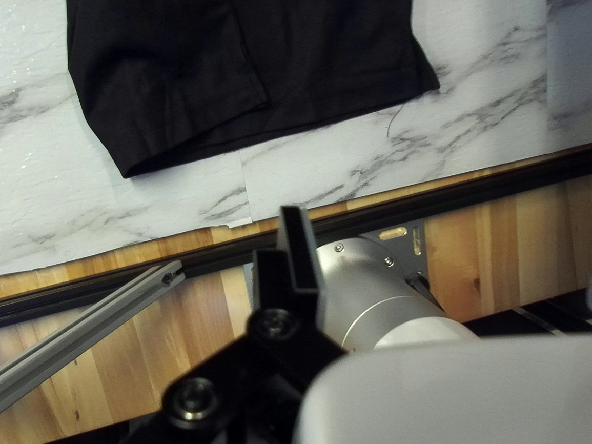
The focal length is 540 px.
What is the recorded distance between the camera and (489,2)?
1.680 ft

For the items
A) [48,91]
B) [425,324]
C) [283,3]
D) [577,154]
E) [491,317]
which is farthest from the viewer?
[491,317]

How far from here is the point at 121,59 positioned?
42.2 cm

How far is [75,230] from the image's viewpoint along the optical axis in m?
0.455

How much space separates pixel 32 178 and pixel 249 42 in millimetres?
217

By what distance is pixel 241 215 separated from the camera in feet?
1.632

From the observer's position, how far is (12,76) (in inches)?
16.00

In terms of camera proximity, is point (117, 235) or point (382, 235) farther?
point (382, 235)

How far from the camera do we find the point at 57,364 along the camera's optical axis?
0.362 metres

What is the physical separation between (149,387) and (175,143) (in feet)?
0.818

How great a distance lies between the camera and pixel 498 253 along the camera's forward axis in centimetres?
60.3

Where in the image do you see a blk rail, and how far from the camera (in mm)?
(469, 184), 558 mm

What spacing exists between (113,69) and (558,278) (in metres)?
0.517

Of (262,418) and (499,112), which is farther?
(499,112)

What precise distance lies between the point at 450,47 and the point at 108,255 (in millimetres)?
365

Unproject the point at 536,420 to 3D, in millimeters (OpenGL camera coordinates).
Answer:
(30, -25, -73)

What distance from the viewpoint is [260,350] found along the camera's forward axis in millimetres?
102

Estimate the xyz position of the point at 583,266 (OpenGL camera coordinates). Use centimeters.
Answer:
(31.3, -4.9, -64.0)
